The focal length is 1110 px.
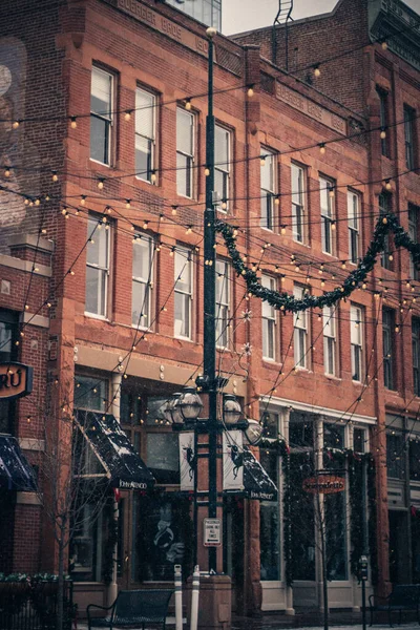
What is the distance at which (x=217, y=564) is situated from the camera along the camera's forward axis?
1847 cm

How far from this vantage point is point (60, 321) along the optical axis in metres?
22.8

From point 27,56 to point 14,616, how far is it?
41.1ft

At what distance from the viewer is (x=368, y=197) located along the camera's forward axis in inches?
1389

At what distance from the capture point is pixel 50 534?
21.9 m

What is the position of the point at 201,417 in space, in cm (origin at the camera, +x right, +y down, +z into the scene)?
(-16, 178, 1925)

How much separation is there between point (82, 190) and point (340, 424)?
1223cm

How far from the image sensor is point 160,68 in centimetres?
2708

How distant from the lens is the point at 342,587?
31297 mm

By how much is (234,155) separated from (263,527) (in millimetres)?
9797

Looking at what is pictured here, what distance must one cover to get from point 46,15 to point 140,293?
6.64 metres

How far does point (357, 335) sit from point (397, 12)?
1200 cm

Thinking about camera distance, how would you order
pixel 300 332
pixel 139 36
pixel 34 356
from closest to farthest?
pixel 34 356 < pixel 139 36 < pixel 300 332

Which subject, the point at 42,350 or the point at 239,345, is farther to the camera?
the point at 239,345

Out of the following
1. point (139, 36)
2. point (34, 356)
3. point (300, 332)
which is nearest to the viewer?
point (34, 356)

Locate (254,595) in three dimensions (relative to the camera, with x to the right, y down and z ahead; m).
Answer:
(1.09, 6.88, 27.09)

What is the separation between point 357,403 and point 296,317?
3867 mm

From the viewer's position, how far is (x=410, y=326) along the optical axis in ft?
120

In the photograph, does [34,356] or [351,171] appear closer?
[34,356]

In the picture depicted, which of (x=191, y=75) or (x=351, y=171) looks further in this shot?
(x=351, y=171)

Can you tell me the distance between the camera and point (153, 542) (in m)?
25.9

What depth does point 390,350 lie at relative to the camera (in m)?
35.9

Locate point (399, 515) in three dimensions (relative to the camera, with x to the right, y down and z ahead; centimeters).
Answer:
(601, 634, 3506)
